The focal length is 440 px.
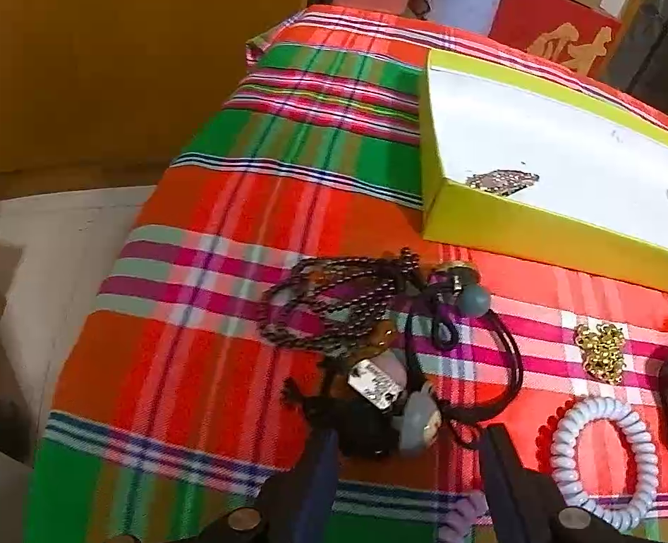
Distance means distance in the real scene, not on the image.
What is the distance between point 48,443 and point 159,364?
51 millimetres

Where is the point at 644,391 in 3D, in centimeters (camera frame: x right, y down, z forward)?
(13.5, 5.1, 15.0)

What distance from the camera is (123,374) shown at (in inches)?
5.32

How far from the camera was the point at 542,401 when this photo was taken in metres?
0.14

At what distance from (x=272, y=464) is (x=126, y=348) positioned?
67 mm

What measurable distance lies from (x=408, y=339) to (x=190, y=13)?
0.69 meters

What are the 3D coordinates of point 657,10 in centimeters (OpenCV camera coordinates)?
(119.7, -112.1, 114.0)

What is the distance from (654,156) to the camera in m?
0.27

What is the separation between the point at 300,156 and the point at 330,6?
10.43 inches

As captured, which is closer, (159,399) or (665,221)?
(159,399)

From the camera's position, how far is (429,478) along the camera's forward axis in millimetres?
125

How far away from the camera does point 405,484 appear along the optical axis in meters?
0.12

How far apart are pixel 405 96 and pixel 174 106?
2.029 feet

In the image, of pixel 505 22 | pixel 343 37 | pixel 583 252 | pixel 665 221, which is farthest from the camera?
pixel 505 22

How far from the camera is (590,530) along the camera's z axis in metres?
0.06

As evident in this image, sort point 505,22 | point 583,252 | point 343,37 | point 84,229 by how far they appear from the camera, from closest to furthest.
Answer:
1. point 583,252
2. point 343,37
3. point 84,229
4. point 505,22

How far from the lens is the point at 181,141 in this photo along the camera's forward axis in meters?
0.81

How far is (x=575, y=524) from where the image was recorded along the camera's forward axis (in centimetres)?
6.1

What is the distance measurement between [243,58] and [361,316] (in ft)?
2.21

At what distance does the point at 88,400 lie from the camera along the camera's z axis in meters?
0.13

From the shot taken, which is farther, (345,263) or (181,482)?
(345,263)

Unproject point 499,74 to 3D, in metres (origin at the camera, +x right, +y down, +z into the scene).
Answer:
(0.105, -0.138, 0.259)
